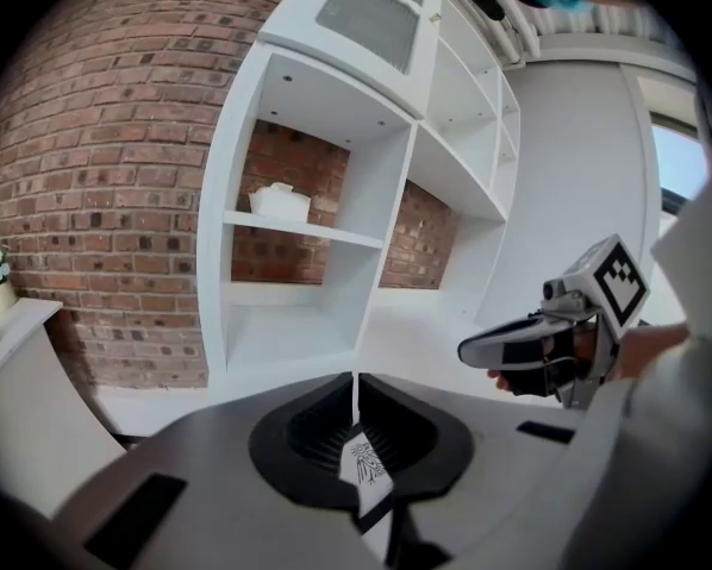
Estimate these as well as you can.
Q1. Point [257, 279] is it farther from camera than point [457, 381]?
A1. yes

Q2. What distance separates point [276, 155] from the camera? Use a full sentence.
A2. Measured from the camera, point [276, 155] is 41.7 cm away.

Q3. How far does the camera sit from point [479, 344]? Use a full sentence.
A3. Point [479, 344] has a depth from the camera of 14.0 cm.

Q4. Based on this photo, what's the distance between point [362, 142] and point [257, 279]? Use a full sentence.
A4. Taking depth into account, point [362, 142] and point [257, 279] are 48.6 cm apart.

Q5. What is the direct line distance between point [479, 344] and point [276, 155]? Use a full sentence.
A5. Measured in 3D, the distance from point [479, 344] to point [276, 155] is 60.3 cm.

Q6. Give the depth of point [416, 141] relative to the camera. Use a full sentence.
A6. Point [416, 141] lies at roughly 33.5 cm from the camera.

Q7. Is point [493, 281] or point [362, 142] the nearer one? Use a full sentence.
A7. In the comparison between point [493, 281] and point [362, 142], the closer to the camera is point [362, 142].

